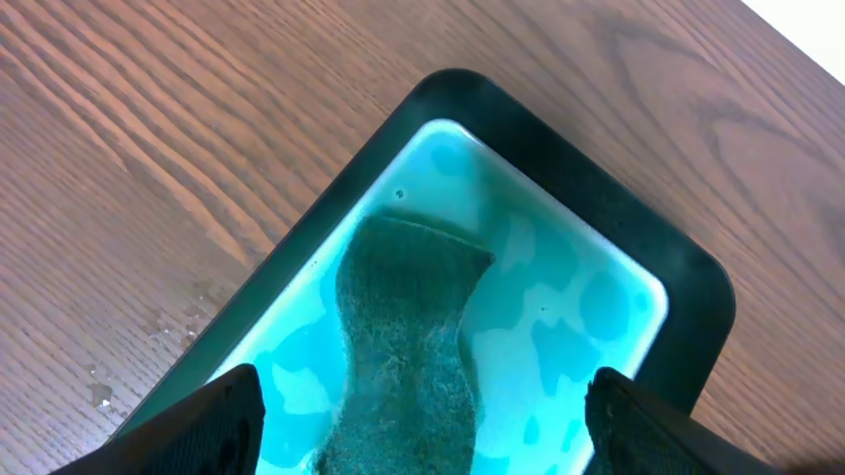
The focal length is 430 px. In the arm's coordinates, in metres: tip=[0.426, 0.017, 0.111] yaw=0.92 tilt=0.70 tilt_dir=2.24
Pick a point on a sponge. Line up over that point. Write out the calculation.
Sponge: at (403, 350)
Going straight down, the gripper lands at: (380, 363)
Error right in the image ≈ 0.009 m
Error up in the image ≈ 0.006 m
Image right, in the arm's axes = (cos(yaw), sin(yaw)) = (cos(0.92), sin(0.92)) = (0.606, 0.796)
Image up, in the arm's axes = (-sin(yaw), cos(yaw)) = (-0.796, 0.606)
Move = error right × image right + error up × image up = 0.009 × (0.606, 0.796) + 0.006 × (-0.796, 0.606) = (0.001, 0.011) m
Goal = tip + move = (0.426, 0.017) + (0.001, 0.011) = (0.427, 0.028) m
Distance to move = √(0.001² + 0.011²) = 0.011 m
Lined up before the move (within 0.02 m)? 0.011 < 0.02, so yes
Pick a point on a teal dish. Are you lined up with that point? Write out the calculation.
Teal dish: at (660, 264)
Going straight down, the gripper lands at: (380, 363)
Error right in the image ≈ 0.146 m
Error up in the image ≈ 0.049 m
Image right, in the arm's axes = (cos(yaw), sin(yaw)) = (cos(0.92), sin(0.92)) = (0.606, 0.796)
Image up, in the arm's axes = (-sin(yaw), cos(yaw)) = (-0.796, 0.606)
Move = error right × image right + error up × image up = 0.146 × (0.606, 0.796) + 0.049 × (-0.796, 0.606) = (0.049, 0.146) m
Goal = tip + move = (0.426, 0.017) + (0.049, 0.146) = (0.475, 0.163) m
Distance to move = √(0.049² + 0.146²) = 0.154 m
Lined up (within 0.02 m)? 0.154 ≥ 0.02, so no
